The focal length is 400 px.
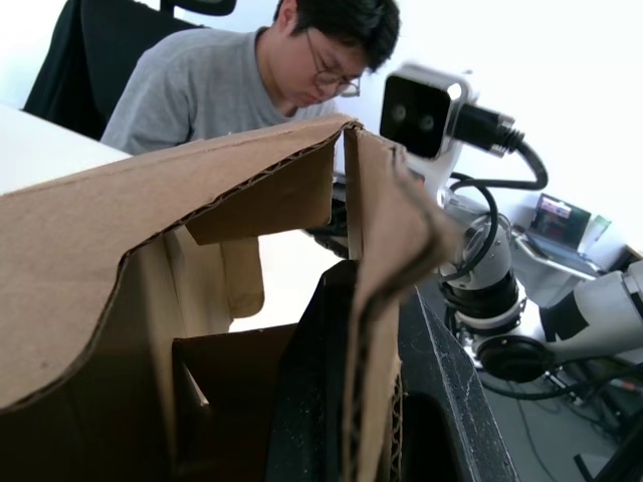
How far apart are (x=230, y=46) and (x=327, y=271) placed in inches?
31.91

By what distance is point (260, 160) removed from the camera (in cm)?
6.0

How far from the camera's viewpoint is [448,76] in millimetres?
199

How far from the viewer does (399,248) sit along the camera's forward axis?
64 millimetres

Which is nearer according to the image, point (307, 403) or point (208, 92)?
point (307, 403)

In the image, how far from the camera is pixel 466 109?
20.1 centimetres

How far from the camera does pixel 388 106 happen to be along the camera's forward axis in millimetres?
221

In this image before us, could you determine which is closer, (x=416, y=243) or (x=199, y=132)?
(x=416, y=243)

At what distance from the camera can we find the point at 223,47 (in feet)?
2.522

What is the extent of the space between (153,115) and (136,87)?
2.74 inches

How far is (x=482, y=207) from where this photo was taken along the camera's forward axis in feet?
1.001

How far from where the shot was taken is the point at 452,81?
197mm

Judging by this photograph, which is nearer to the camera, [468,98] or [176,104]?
[468,98]

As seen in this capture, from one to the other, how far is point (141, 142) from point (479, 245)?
27.76 inches

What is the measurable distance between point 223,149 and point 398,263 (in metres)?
0.032

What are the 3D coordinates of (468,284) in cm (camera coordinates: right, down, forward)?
(12.5, 3.9, 33.7)

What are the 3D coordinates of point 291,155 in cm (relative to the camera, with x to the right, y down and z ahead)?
(-0.5, -1.3, 6.3)

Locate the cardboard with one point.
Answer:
(374, 331)
